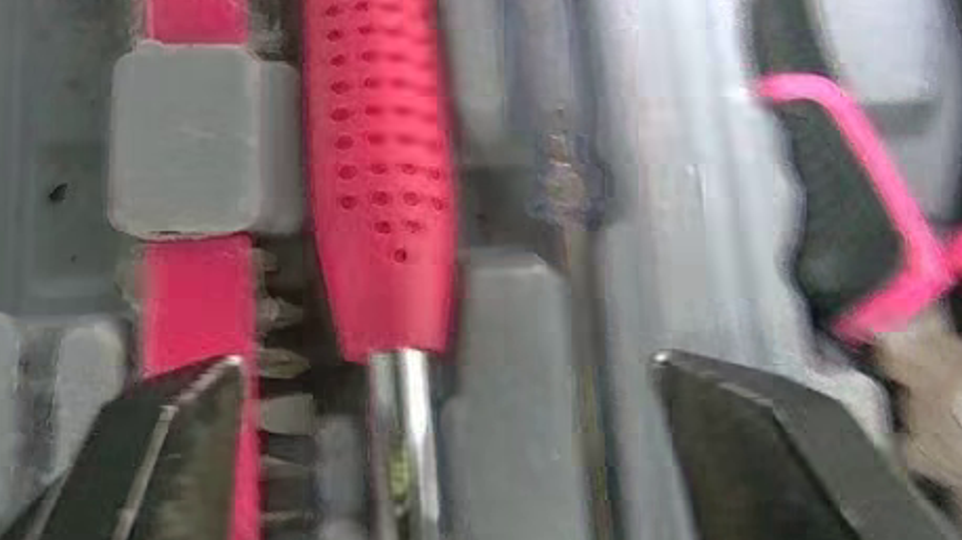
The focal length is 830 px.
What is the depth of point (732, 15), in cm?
13.1
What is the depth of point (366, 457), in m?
0.12
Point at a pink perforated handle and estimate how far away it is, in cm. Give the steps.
Pixel: (381, 173)
Edges: (304, 96), (442, 84)
Size in the image = √((442 - 304)² + (96 - 84)²) = 139 px
Real size ≈ 2.2 cm
Distance from the camera = focal length · real size / size in the image = 830 · 2.2 / 139 = 13.1 cm
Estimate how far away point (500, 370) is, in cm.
12.3
